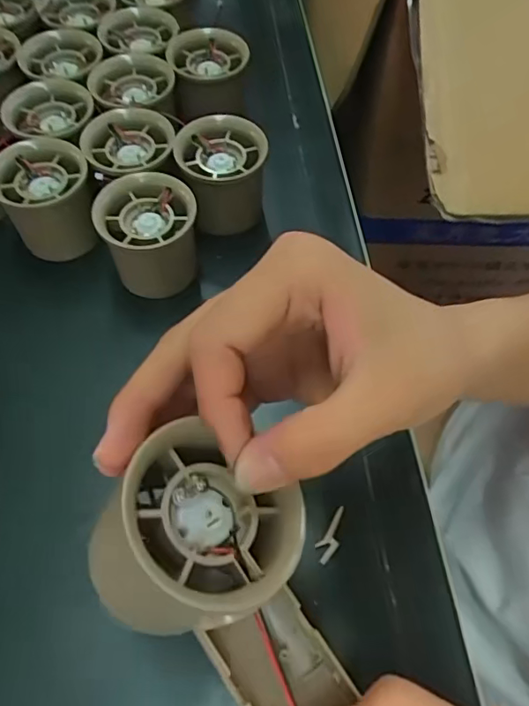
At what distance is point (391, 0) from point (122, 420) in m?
0.33

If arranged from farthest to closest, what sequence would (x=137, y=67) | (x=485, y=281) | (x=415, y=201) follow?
(x=485, y=281), (x=415, y=201), (x=137, y=67)

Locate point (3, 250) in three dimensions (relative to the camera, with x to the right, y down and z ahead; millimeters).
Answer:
(-182, -72, 378)

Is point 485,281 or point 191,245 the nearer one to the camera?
point 191,245

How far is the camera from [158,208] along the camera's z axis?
318mm

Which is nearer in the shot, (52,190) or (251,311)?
(251,311)

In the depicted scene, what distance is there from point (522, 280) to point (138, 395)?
1.736 ft

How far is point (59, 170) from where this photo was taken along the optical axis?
33.3 centimetres

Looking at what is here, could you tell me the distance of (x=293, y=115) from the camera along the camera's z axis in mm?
418

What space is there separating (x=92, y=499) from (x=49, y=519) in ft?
0.11

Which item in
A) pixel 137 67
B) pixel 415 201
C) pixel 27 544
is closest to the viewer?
pixel 137 67

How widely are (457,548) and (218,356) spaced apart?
275mm

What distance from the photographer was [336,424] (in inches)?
6.14

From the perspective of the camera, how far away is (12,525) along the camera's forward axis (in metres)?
0.42

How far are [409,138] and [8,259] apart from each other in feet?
1.03

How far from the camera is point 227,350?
16.0 centimetres

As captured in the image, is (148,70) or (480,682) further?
(148,70)

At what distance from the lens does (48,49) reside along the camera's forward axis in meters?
0.40

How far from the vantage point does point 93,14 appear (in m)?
0.42

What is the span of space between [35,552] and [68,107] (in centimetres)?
32.7

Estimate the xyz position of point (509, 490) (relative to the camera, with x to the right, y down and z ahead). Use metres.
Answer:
(0.147, 0.082, 0.326)

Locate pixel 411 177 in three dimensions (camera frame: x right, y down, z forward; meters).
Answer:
(0.125, -0.149, 0.461)

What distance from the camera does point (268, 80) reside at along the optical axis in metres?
0.43
